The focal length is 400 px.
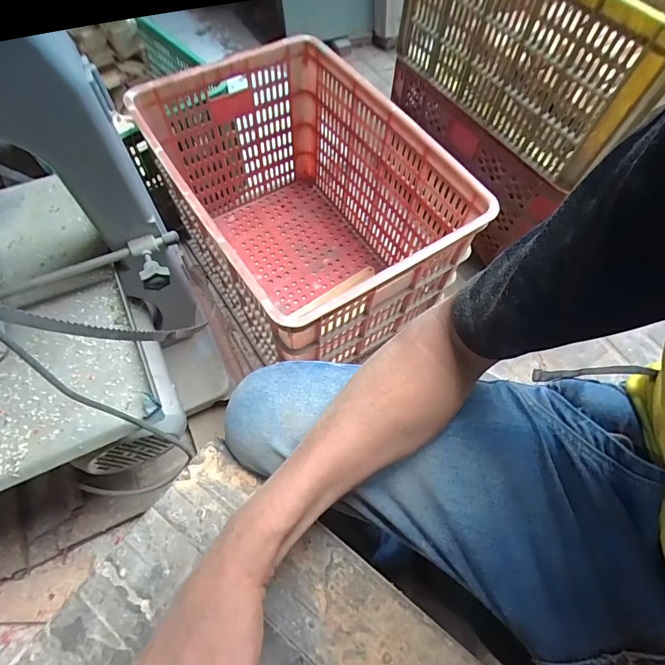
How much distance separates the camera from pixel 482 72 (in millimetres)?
837

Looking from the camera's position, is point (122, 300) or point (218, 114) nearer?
point (122, 300)

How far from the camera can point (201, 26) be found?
1.703 meters

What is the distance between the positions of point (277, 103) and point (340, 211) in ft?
1.004

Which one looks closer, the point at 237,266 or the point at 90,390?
the point at 90,390

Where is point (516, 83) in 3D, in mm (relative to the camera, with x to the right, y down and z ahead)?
(357, -483, 779)

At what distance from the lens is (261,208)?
1.130m

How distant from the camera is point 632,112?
656 mm

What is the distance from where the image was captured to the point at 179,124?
88.6cm

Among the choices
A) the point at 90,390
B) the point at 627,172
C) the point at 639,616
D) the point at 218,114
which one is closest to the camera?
the point at 627,172

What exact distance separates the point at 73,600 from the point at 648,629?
45.7 cm

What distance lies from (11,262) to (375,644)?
68.0cm

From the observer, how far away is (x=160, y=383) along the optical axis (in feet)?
1.992

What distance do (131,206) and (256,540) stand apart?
0.454 meters

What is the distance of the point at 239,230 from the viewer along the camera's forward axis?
1.100 m

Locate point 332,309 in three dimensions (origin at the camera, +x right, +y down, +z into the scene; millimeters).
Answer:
(0, -32, 564)

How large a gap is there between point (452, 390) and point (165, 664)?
25.6 cm

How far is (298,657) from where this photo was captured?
0.332 metres

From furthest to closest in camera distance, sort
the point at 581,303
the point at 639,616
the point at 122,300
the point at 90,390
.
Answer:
the point at 122,300 > the point at 90,390 > the point at 639,616 > the point at 581,303

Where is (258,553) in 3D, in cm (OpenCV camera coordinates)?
(-4.7, 14.0, 25.5)

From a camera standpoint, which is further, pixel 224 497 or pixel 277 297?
pixel 277 297

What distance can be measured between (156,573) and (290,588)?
0.392 ft

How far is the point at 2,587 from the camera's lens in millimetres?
690
